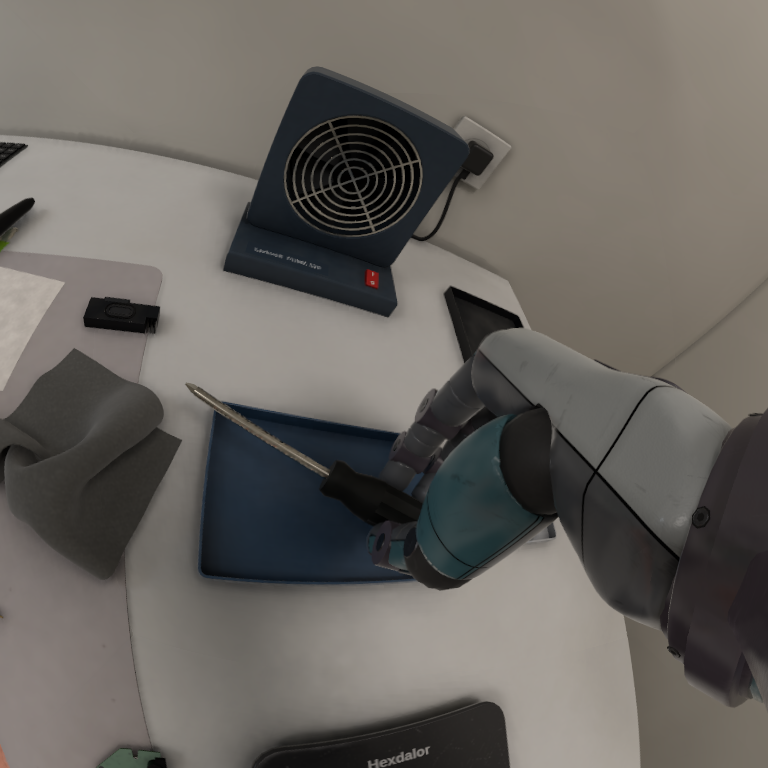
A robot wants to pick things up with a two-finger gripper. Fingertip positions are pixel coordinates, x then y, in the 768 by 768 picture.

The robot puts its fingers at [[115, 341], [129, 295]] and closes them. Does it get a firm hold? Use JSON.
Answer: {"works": true}

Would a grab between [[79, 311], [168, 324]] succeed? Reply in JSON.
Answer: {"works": true}

